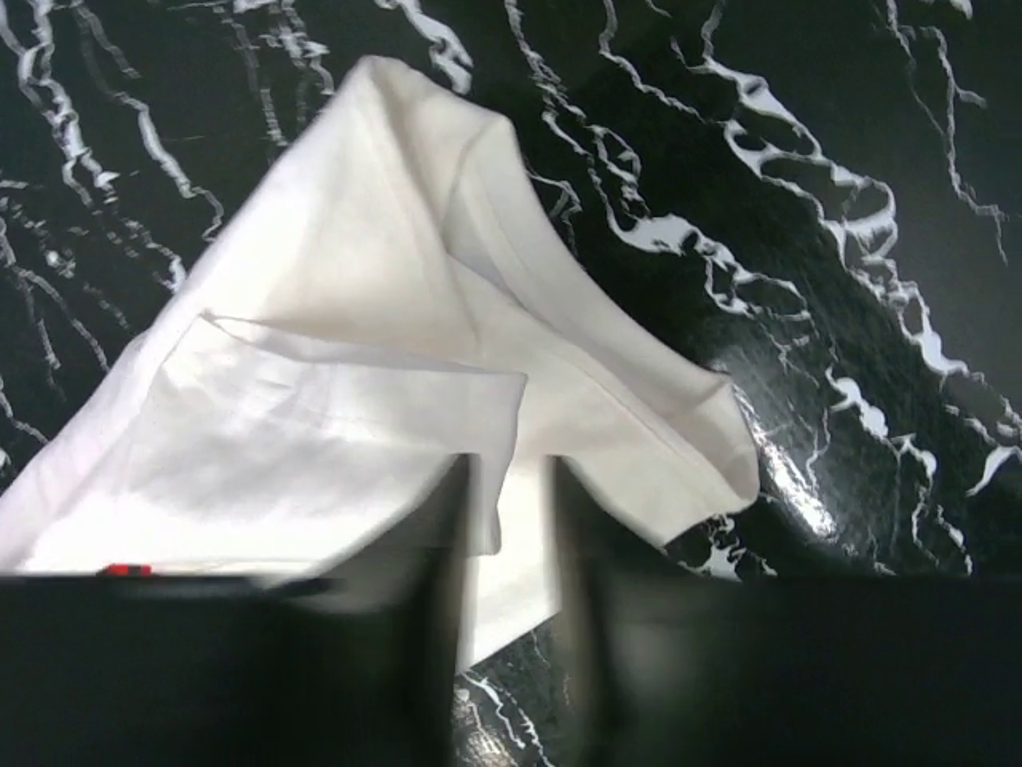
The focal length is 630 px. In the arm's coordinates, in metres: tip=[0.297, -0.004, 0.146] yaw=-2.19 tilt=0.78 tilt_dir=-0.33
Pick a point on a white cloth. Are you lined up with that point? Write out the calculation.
White cloth: pixel (417, 278)
Where the gripper would land if it went straight down: (592, 400)
Error right in the picture ≈ -0.079 m
Error up in the picture ≈ 0.052 m
Picture right, in the arm's axes = (cos(yaw), sin(yaw)) = (cos(-2.19), sin(-2.19)) = (-0.580, -0.814)
Picture up, in the arm's axes = (-sin(yaw), cos(yaw)) = (0.814, -0.580)
Move = error right × picture right + error up × picture up = -0.079 × (-0.580, -0.814) + 0.052 × (0.814, -0.580) = (0.088, 0.034) m
Target = tip + move = (0.297, -0.004) + (0.088, 0.034) = (0.385, 0.030) m
Distance to move = √(0.088² + 0.034²) = 0.094 m
Lined up (within 0.02 m)? 0.094 ≥ 0.02, so no
